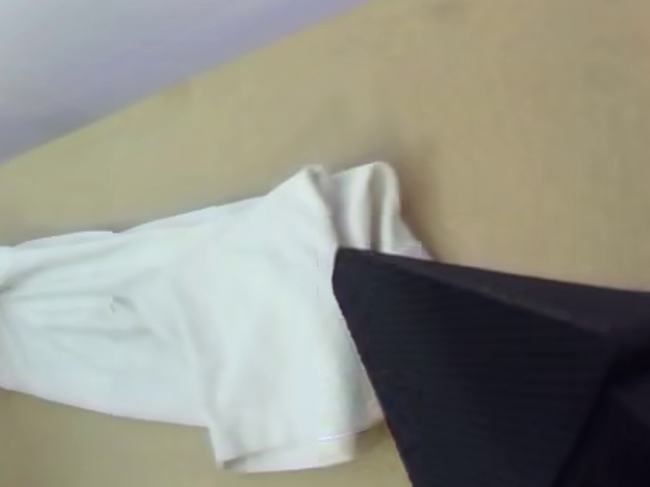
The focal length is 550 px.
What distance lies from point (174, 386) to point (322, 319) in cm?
17.4

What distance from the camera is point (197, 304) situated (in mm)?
463

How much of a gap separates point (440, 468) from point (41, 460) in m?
0.623

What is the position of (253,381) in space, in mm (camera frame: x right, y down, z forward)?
(-50, 108, 421)

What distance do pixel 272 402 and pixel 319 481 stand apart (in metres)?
0.076

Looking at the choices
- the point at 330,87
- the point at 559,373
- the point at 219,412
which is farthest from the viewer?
the point at 330,87

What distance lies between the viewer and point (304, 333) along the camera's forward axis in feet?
1.341

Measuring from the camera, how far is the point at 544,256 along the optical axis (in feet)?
1.196

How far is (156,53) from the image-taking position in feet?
2.321

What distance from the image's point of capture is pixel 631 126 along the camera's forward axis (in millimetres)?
344

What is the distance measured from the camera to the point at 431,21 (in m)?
0.439

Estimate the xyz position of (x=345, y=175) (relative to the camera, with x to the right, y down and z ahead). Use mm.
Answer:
(15, -48, 401)

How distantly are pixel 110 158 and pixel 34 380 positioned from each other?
290 millimetres

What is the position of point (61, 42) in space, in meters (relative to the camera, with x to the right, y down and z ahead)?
(-0.356, -0.273, 0.658)

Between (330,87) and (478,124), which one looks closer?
(478,124)

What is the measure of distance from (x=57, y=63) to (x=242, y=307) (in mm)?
520

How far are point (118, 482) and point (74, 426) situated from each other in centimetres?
9.1

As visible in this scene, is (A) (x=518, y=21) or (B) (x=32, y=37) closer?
(A) (x=518, y=21)

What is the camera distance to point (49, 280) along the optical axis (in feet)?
1.953

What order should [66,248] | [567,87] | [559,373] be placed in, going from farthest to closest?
1. [66,248]
2. [567,87]
3. [559,373]

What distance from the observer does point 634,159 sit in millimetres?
341

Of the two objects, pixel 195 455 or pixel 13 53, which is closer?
pixel 195 455

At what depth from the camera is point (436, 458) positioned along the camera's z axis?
8.4cm
